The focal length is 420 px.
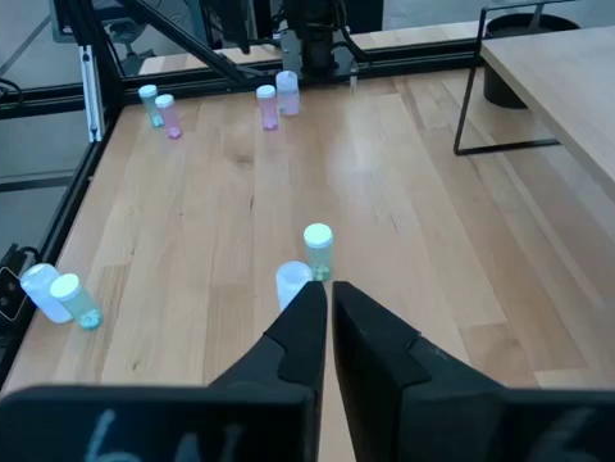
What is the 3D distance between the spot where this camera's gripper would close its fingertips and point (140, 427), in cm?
7.8

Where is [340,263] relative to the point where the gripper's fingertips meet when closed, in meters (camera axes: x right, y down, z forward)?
(0.029, 0.017, 0.338)

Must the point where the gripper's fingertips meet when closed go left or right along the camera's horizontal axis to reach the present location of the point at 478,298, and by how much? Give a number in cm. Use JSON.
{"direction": "right", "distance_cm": 15.9}

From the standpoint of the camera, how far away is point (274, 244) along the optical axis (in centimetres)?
47.3

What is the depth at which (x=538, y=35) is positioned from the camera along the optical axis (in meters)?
0.461

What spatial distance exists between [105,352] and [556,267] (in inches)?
17.91

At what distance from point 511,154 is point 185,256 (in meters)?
0.439

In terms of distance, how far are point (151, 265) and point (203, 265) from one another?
0.061 metres

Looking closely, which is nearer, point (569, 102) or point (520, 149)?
point (569, 102)

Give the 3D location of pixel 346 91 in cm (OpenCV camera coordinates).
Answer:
(6.5, -23.6, 70.2)

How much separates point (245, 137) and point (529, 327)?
1.470 ft

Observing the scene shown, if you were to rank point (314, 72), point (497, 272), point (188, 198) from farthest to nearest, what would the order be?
point (314, 72), point (188, 198), point (497, 272)

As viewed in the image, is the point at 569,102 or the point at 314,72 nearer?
the point at 569,102

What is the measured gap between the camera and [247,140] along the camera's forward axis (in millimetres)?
624

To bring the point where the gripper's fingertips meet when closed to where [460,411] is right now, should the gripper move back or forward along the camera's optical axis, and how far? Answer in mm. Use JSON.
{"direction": "back", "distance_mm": 63}

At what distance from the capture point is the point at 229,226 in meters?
0.498

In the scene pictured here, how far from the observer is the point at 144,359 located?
1.253ft

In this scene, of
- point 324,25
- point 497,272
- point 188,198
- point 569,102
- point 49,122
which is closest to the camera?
point 569,102

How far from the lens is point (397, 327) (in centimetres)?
7.7

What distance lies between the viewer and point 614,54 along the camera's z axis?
418 mm

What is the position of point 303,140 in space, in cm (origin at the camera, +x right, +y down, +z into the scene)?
(-0.7, -13.3, 61.1)

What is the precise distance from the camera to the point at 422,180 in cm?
53.4

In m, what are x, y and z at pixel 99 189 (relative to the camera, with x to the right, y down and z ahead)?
(-0.293, -0.059, 0.567)

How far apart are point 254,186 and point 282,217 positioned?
73 mm

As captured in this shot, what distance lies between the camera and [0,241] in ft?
5.424

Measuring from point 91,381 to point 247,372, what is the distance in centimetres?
38.1
